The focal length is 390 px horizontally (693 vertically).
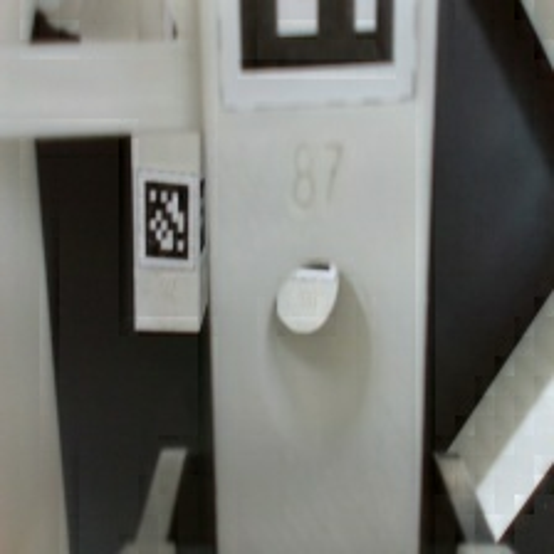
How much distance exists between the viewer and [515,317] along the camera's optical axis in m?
0.22

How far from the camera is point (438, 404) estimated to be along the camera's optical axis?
0.729ft

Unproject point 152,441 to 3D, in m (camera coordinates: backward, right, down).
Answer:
(-0.228, -0.075, 0.055)

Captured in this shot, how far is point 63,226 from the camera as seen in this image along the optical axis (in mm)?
213

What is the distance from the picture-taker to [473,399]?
22.2 centimetres

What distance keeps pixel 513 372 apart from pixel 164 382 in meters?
0.19

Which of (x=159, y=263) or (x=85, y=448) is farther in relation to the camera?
(x=85, y=448)

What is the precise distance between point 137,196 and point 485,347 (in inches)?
7.46

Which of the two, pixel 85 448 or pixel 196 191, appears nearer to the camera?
pixel 196 191

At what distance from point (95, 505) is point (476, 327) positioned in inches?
8.95

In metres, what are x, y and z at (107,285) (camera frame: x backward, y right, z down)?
(-0.217, -0.096, 0.004)

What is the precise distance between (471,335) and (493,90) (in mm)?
74

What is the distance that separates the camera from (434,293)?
0.21 metres

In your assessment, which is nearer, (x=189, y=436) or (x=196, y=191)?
(x=196, y=191)

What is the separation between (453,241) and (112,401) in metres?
0.20

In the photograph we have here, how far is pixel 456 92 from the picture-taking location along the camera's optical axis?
0.20m

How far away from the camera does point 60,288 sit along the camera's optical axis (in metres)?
0.22

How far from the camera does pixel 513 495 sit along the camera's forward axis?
0.637ft

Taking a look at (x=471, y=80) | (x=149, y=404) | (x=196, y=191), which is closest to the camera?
(x=196, y=191)

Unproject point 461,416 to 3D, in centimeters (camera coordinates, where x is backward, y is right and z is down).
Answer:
(-22.3, 10.3, 4.6)

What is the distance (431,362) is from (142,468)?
170mm

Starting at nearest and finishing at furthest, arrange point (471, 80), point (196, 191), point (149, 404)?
point (196, 191), point (471, 80), point (149, 404)

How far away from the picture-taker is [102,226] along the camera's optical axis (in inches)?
8.39
